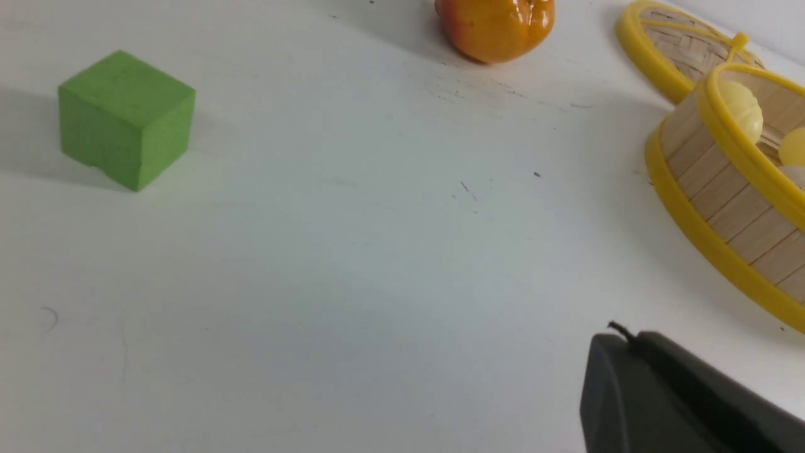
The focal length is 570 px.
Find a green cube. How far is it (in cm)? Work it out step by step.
Pixel: (125, 119)
Edge pixels: (60, 84), (185, 151)
Apparent size = sqrt((185 - 60)^2 + (151 - 84)^2) = 142 px
Physical size: about 5.5 cm
Depth = focal length * physical size / apparent size = 570 * 5.5 / 142 = 22.1 cm
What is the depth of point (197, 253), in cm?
22.4
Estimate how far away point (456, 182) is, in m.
0.32
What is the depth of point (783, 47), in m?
0.79
